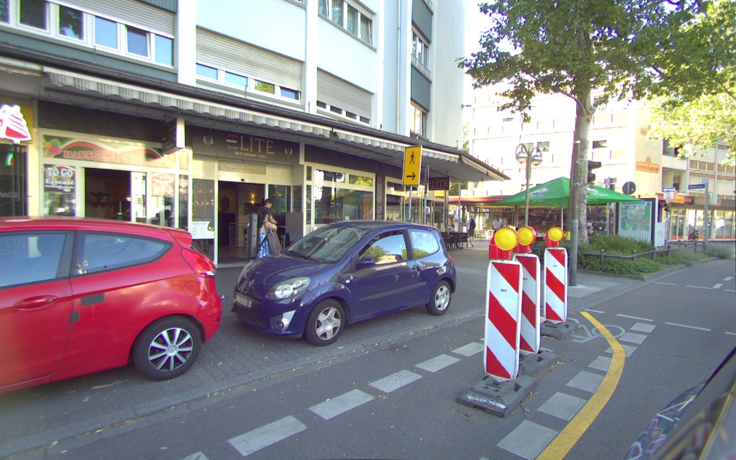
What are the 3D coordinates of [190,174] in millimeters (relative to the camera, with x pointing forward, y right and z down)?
(9776, -4442, -1247)

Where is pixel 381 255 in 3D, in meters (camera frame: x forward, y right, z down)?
(6.11, 0.30, 0.46)

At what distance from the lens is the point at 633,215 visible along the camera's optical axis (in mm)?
15820

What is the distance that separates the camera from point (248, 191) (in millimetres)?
16765

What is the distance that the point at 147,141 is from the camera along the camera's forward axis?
8483 millimetres

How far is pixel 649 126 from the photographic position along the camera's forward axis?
1176 inches

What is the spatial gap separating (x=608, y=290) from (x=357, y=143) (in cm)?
745

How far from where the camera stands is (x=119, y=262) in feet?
11.3

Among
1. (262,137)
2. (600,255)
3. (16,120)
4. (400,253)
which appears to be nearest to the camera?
(400,253)

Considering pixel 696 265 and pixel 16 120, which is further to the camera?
pixel 696 265

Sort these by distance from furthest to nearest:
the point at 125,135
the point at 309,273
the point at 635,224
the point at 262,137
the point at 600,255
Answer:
the point at 635,224, the point at 600,255, the point at 262,137, the point at 125,135, the point at 309,273

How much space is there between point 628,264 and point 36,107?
47.2 feet

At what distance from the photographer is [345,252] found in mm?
4960

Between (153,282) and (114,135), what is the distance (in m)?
6.14

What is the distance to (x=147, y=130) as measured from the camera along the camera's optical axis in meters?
8.46

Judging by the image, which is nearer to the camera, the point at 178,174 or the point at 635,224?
the point at 178,174

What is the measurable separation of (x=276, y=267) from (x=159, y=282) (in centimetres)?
152

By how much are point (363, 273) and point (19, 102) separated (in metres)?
7.27

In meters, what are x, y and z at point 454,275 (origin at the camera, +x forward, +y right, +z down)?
(6.38, 1.53, 0.81)

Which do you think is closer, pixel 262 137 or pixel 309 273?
pixel 309 273

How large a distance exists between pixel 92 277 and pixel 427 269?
4247 millimetres

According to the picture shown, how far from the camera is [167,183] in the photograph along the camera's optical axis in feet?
28.8

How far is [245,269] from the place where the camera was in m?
5.15
